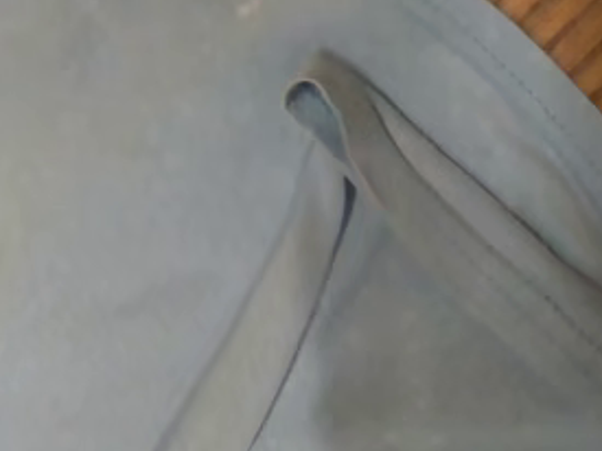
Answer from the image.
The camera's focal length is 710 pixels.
The z-distance from the camera to point (42, 79) is 23.5 cm.
The distance between the camera and point (103, 95) comes out to 22.8 cm.
Point (546, 351) and point (38, 224) differ in depth, and the closer of them is point (546, 351).
